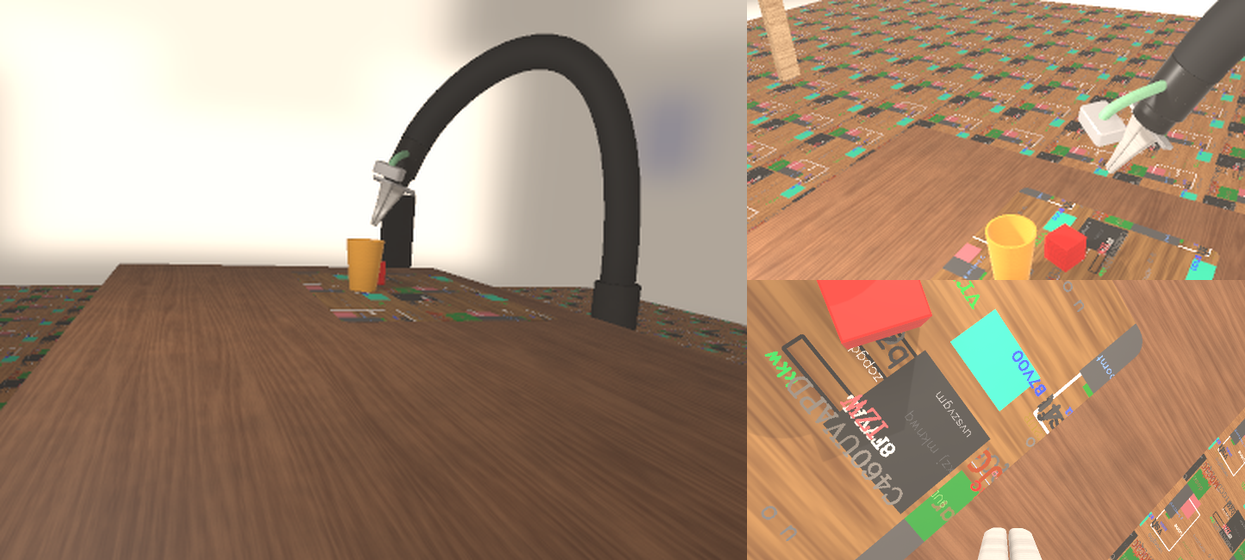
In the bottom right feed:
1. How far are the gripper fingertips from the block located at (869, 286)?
11.6 centimeters
